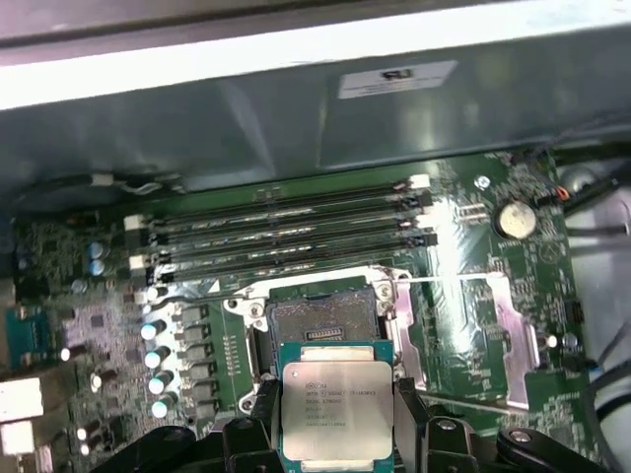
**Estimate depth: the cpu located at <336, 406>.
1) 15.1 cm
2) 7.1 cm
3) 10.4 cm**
1

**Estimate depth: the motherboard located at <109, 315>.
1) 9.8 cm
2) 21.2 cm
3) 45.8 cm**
2

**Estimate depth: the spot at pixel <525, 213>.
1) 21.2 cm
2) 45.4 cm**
1

